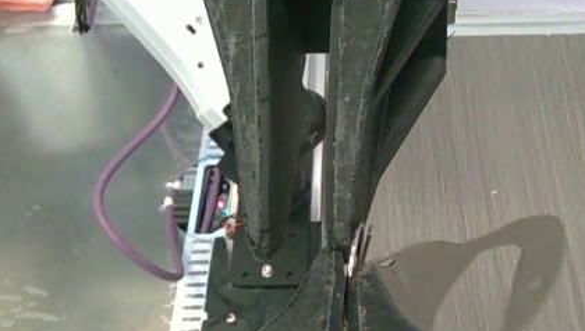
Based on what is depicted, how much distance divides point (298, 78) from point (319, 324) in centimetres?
9.2

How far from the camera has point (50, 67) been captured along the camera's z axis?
737mm

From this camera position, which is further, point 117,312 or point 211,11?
point 117,312

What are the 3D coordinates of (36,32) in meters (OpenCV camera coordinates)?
(-0.306, -0.160, 0.775)

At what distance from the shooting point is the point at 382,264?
1.774ft

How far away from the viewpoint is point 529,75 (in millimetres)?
652

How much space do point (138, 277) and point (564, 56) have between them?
51.3 cm

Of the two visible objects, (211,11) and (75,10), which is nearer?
(211,11)

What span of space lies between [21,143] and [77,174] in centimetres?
8.1

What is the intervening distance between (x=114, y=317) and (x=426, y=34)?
1.477ft

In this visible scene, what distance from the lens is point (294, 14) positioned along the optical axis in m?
0.174

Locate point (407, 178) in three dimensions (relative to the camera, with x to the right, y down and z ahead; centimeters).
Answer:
(11.5, 1.3, 59.2)

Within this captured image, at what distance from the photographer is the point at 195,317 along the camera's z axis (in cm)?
53.1

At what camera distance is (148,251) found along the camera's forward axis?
22.77 inches

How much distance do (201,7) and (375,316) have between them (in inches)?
15.70

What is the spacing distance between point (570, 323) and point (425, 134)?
237 mm

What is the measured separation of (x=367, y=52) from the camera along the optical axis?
0.136m

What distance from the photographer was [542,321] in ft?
1.609

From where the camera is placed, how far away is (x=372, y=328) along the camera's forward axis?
9.5 centimetres

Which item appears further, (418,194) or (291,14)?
(418,194)

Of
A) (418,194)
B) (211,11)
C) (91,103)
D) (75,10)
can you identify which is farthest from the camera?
(75,10)

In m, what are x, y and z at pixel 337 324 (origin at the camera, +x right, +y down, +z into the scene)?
(0.008, 0.027, 0.099)

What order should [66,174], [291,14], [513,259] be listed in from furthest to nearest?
[66,174] → [513,259] → [291,14]
